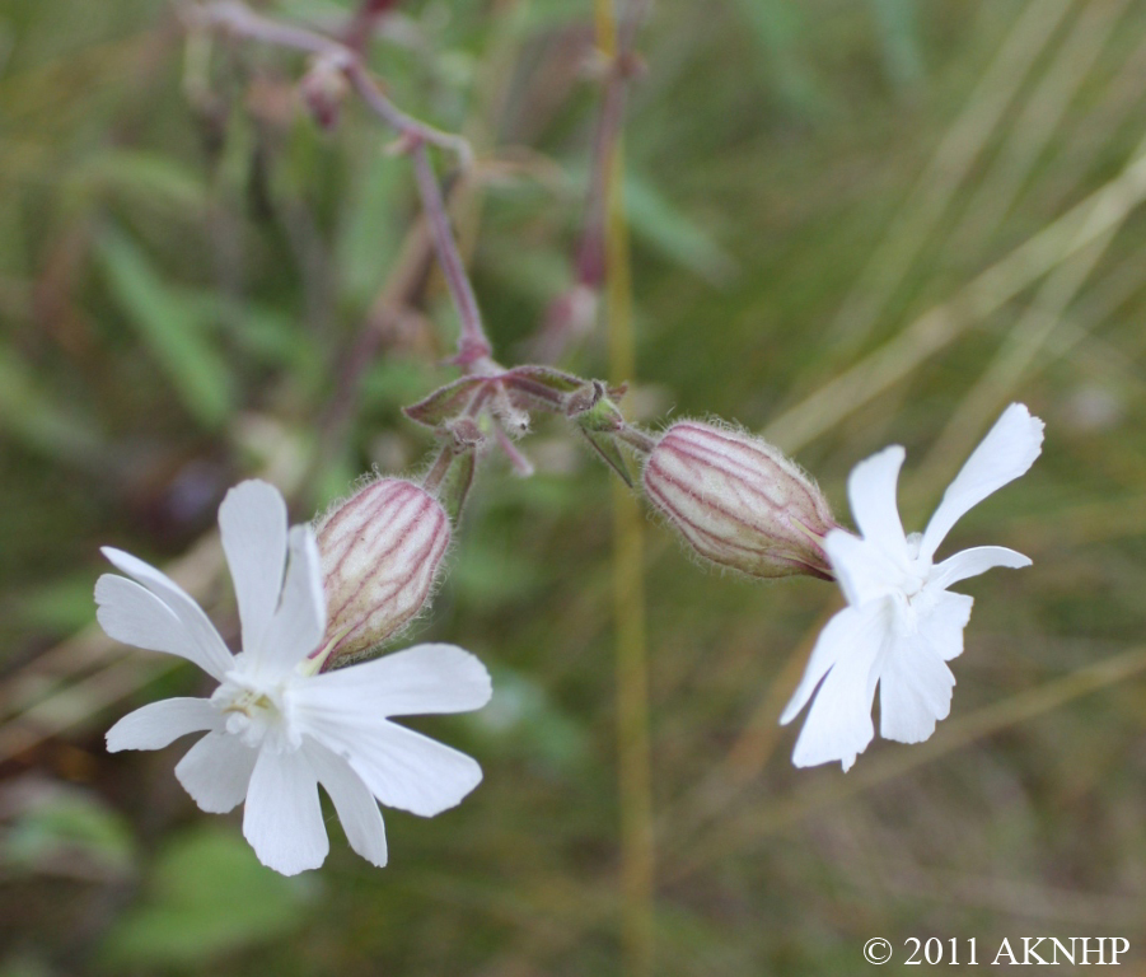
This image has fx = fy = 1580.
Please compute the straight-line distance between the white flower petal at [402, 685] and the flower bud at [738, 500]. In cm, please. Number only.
3.0

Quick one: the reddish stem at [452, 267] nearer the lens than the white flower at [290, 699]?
Nope.

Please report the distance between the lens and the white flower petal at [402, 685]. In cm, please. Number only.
10.7

